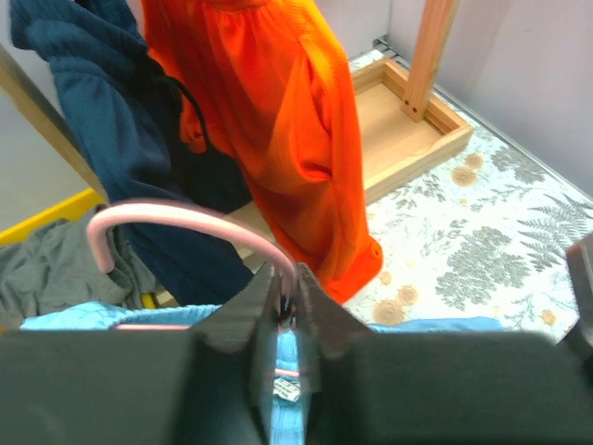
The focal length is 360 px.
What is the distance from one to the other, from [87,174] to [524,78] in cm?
67.6

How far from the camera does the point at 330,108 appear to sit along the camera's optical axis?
0.796ft

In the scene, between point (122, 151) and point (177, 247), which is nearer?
point (122, 151)

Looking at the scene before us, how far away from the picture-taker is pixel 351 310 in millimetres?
524

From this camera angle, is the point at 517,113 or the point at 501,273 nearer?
the point at 501,273

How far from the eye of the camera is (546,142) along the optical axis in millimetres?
626

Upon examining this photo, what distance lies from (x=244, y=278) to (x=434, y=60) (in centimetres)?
46.2

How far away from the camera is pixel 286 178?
0.333m

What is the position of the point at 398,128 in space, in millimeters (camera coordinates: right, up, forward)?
(204, 181, 676)

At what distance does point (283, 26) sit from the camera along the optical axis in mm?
237

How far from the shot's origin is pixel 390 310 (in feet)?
1.700

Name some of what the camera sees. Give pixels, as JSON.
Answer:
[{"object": "hanger", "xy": [185, 215]}]

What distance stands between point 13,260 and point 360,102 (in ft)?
2.190

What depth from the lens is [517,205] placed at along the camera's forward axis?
57.8 cm

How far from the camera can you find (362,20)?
77.2 cm

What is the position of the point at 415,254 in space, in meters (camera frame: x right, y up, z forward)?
(0.193, -0.044, 0.555)

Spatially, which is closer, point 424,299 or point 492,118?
point 424,299

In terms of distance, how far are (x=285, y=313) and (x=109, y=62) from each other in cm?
20.3
